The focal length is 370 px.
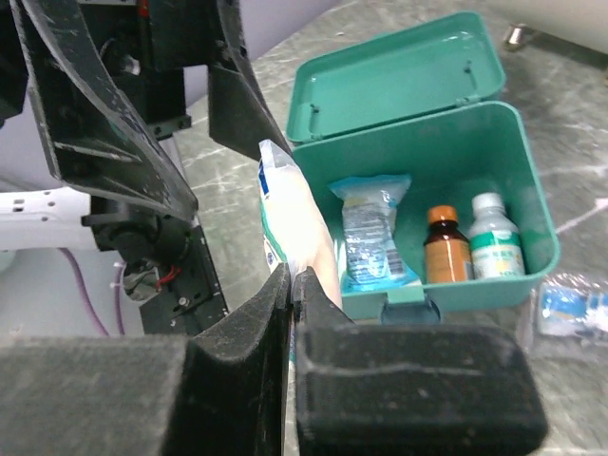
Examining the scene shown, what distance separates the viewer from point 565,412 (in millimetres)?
316

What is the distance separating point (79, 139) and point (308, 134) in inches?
9.74

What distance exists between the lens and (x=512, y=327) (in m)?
0.35

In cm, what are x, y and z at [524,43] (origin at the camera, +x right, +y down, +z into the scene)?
(26.9, -23.0, 46.6)

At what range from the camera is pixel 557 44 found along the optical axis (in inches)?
17.70

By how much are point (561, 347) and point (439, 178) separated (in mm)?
201

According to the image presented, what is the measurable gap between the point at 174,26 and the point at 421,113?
0.22 m

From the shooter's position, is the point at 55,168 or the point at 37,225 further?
the point at 37,225

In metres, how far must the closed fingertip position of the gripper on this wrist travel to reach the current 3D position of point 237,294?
0.35

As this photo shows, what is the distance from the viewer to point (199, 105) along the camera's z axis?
66.1 cm

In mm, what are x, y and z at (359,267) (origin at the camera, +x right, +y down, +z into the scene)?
(51, 45, 398)

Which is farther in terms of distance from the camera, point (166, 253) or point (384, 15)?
point (384, 15)

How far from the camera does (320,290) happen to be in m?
0.11

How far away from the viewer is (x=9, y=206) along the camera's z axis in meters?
0.38

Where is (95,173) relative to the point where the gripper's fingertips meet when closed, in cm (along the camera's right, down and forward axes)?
(-11.5, -4.5, 5.3)

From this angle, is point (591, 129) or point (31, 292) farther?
point (31, 292)

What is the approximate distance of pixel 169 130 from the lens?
10.11 inches

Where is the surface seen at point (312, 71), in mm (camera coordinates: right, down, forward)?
(1, -196, 477)

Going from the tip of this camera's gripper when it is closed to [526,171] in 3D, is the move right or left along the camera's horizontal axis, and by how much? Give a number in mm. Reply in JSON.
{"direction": "right", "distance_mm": 174}

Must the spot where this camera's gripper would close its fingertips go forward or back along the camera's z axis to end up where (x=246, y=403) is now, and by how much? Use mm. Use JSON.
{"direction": "back", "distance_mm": 96}

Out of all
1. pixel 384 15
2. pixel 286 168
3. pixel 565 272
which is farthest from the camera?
pixel 384 15

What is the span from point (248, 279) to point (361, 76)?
0.948 feet

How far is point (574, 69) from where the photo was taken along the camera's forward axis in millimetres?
429

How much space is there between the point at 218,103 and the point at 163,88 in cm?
3.5

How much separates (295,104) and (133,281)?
12.98 inches

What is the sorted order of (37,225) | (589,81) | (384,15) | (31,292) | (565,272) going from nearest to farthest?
(565,272) < (37,225) < (589,81) < (384,15) < (31,292)

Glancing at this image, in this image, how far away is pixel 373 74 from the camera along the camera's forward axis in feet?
1.45
